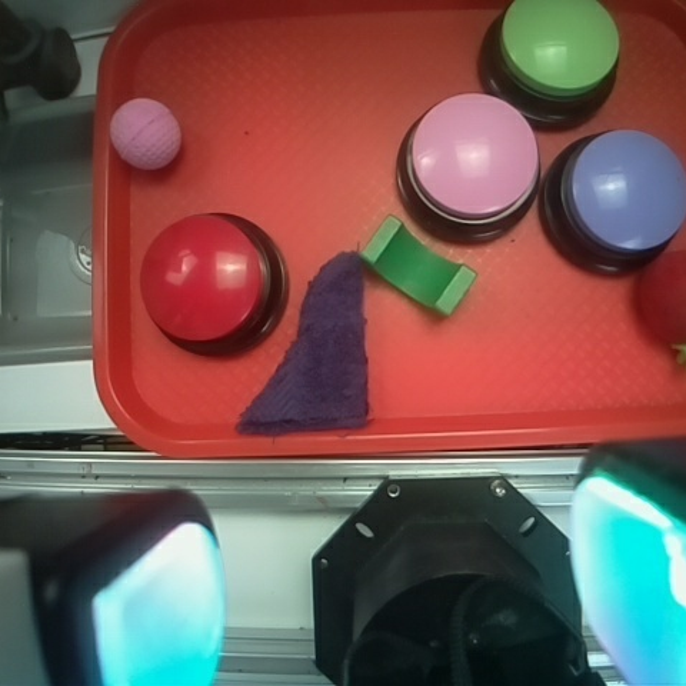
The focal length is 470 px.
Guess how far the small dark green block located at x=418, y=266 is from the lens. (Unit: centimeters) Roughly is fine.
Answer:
28 centimeters.
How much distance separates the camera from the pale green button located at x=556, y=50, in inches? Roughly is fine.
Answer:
10 inches.
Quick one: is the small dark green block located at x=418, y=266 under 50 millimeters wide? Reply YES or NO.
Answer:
YES.
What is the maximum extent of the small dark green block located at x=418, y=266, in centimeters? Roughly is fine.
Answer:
6 centimeters.
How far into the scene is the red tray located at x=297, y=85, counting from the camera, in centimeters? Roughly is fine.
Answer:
29 centimeters.
